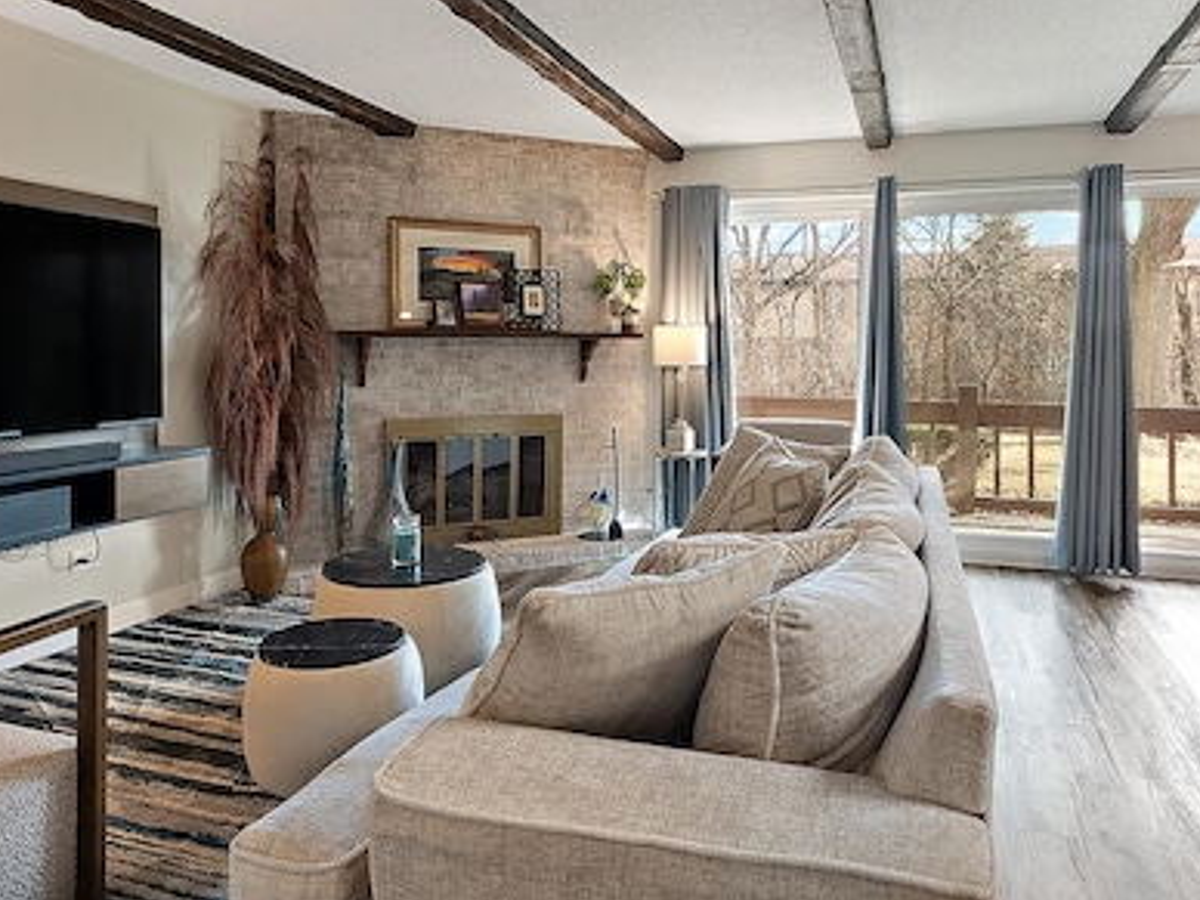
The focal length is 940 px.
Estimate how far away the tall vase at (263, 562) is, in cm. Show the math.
Endpoints: (262, 529), (262, 604)
Actual span ≈ 35.4 cm
Span in pixels = 604 - 529 = 75 px
Depth = focal length * actual span / span in pixels = 940 * 35.4 / 75 = 443.7 cm
